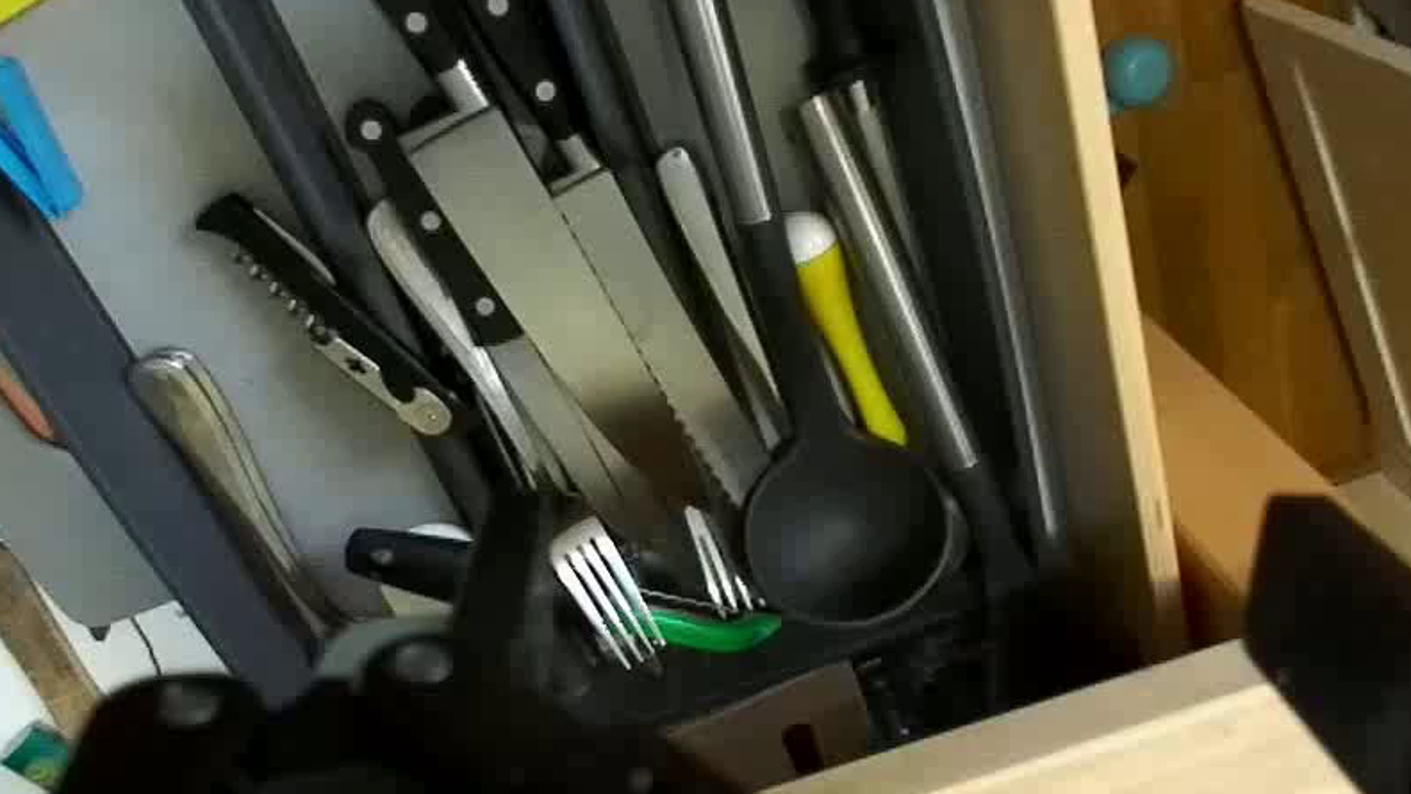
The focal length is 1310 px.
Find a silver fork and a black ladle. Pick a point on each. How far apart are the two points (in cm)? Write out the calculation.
Silver fork: at (587, 559), depth ≈ 54.2 cm
Black ladle: at (848, 532), depth ≈ 54.7 cm
Difference across the image ≈ 10.9 cm
Depth difference = 54.7 − 54.2 = 0.5 cm
Straight-line distance = √(difference across the image² + depth difference²) = √(10.9² + 0.5²) = 10.9 cm
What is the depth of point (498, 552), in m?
0.139
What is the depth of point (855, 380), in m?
0.532
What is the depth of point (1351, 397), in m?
1.479
